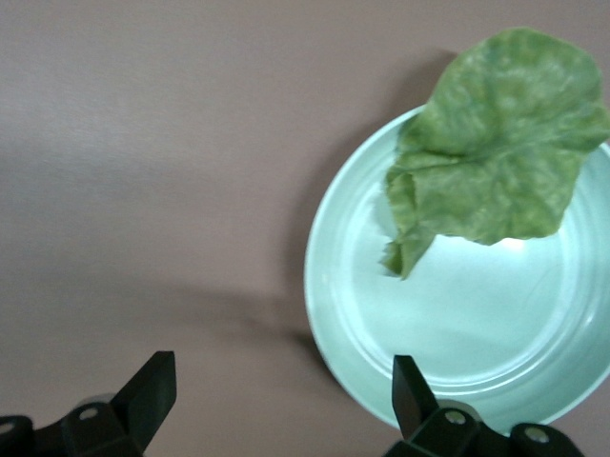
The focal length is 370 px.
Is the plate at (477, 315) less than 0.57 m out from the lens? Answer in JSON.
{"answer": true}

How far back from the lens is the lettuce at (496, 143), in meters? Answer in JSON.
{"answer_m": 0.198}

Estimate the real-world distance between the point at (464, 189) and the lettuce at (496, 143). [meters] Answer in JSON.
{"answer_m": 0.029}

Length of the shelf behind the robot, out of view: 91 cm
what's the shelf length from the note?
91 cm

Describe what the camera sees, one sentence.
A green lettuce leaf lies partly over the edge of a pale mint plate on a plain brownish-grey surface, with two black gripper fingers at the bottom of the frame.

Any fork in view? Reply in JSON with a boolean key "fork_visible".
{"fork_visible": false}

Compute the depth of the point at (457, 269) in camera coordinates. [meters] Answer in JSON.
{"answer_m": 0.226}

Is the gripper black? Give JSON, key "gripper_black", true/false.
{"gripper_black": true}

